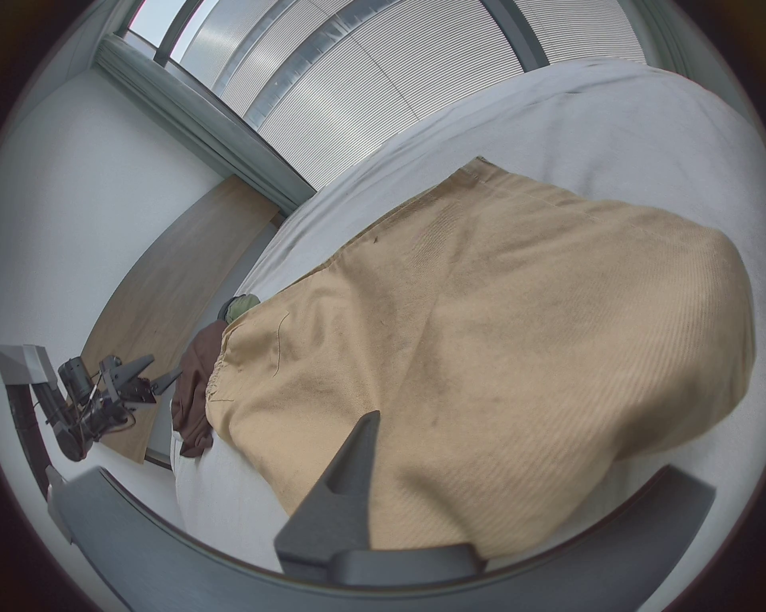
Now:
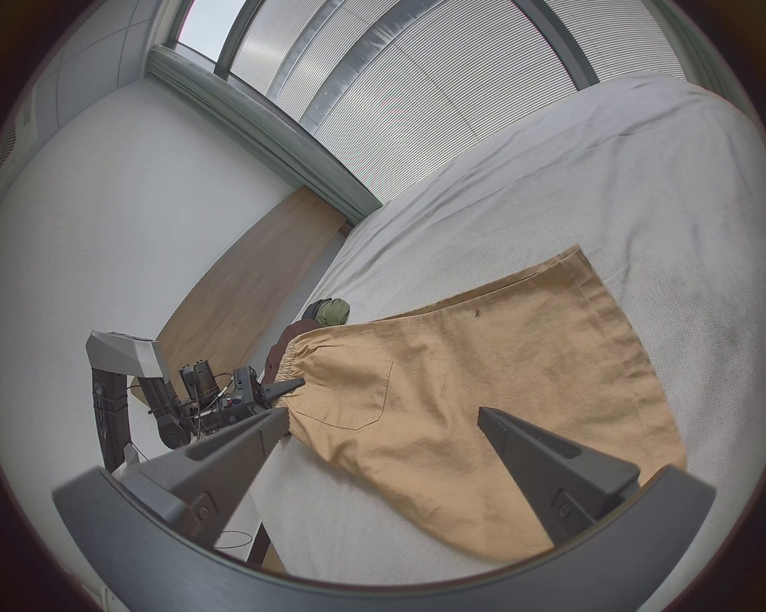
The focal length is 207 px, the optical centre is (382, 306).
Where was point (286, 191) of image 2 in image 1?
[214, 180]
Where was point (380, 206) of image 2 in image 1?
[314, 193]
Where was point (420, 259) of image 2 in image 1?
[330, 237]
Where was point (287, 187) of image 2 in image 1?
[216, 177]
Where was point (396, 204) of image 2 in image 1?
[328, 189]
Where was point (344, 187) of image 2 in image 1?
[275, 174]
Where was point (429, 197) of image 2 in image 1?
[356, 176]
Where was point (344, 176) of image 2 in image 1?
[276, 162]
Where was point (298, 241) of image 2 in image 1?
[224, 235]
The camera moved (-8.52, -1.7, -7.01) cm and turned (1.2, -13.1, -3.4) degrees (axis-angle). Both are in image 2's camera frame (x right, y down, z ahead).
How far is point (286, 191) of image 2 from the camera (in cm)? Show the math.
Match in image 1: (214, 180)
Lens distortion: too large to triangulate
Depth by eye ≈ 120.5 cm
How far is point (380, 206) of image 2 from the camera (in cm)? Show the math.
Match in image 1: (314, 193)
Lens distortion: too large to triangulate
Depth by eye ≈ 125.6 cm
